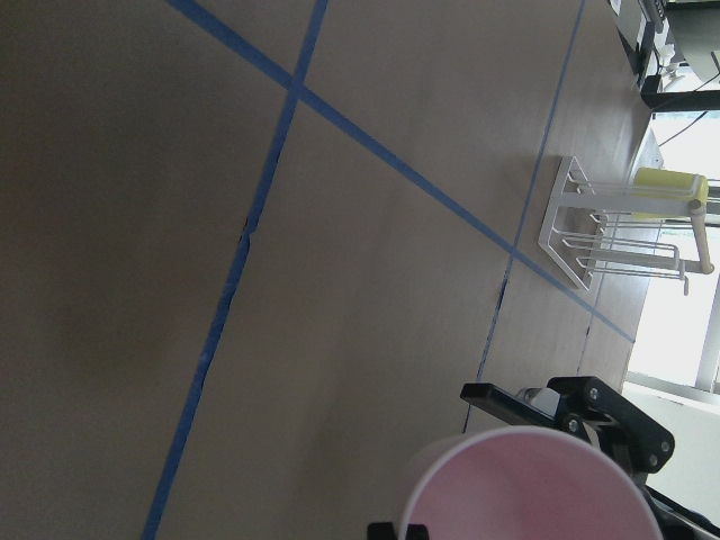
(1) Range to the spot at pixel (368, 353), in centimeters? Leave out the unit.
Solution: 45.4
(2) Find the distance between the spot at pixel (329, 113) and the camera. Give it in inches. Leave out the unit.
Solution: 14.6
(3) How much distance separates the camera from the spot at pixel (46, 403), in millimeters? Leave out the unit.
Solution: 259
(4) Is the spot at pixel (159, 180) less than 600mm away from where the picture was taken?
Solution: Yes.
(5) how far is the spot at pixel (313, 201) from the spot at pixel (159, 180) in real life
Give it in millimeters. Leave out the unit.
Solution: 117
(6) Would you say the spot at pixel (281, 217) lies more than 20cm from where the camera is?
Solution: Yes.
